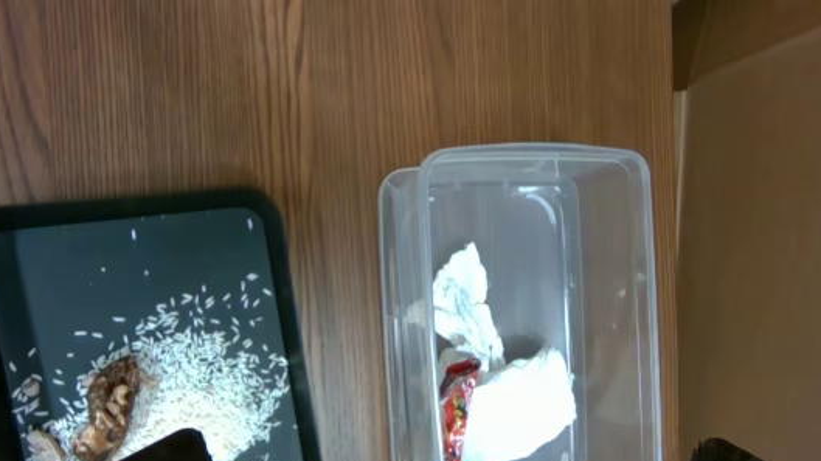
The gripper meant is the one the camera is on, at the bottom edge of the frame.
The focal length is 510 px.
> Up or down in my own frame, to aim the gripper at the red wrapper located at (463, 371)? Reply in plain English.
Move the gripper down.
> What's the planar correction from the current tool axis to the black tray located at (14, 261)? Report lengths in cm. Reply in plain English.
The gripper should go 27.4 cm to the left and 5.4 cm down.
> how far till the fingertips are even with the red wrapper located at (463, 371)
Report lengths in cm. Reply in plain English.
Close to 24.1 cm.
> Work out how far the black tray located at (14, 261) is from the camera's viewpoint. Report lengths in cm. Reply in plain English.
31.1 cm.
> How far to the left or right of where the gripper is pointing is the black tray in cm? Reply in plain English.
I'd say 27.4 cm to the left.
